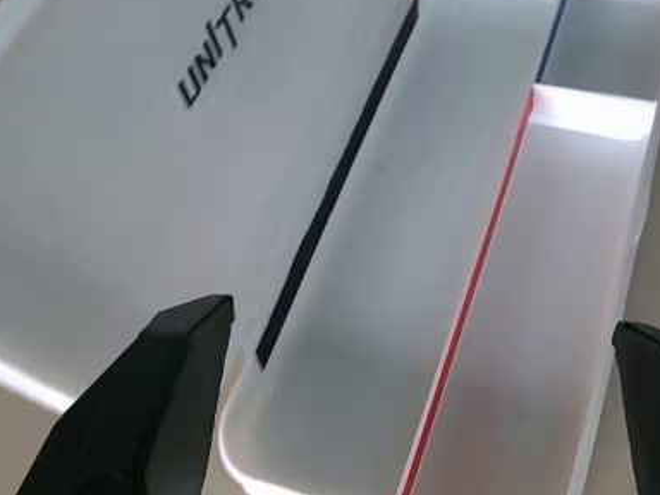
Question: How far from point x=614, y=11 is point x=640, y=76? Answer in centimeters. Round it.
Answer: 3 cm.

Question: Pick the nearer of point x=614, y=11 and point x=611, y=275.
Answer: Point x=611, y=275.

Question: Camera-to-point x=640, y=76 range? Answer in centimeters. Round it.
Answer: 21 cm.

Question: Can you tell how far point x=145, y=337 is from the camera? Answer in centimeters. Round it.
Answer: 10 cm.

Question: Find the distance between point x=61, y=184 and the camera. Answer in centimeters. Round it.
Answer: 14 cm.

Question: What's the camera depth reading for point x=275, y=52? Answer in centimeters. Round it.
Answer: 19 cm.

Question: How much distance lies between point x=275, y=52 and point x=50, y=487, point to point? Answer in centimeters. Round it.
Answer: 14 cm.

